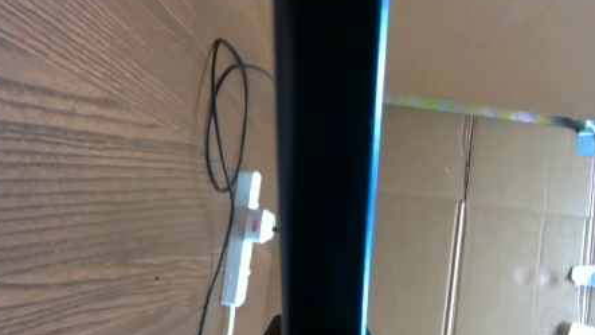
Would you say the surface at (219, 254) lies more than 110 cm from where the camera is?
No.
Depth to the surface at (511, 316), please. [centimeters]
96.8 cm.
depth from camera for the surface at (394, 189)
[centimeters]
104.3 cm.
